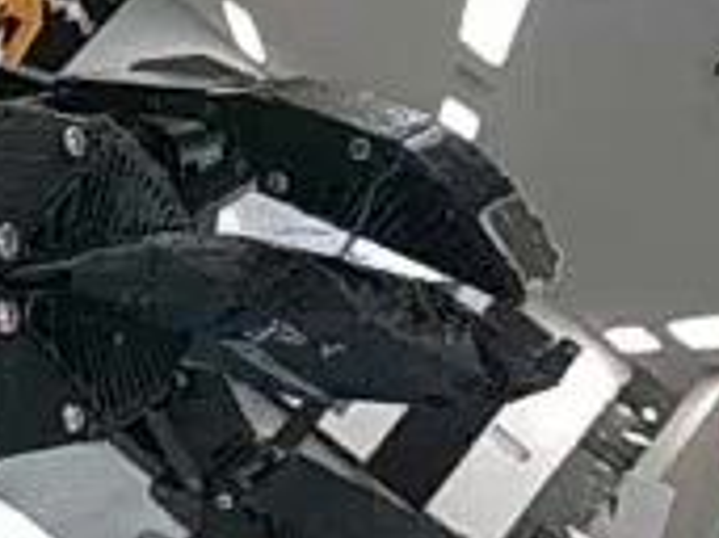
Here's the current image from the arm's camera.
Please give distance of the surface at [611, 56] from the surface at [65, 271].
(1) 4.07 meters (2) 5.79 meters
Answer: 1
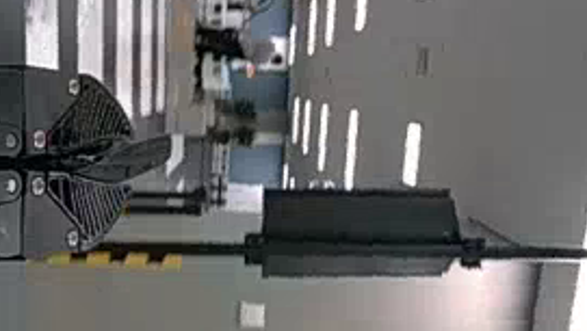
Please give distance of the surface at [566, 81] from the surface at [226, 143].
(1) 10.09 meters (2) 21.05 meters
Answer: 1
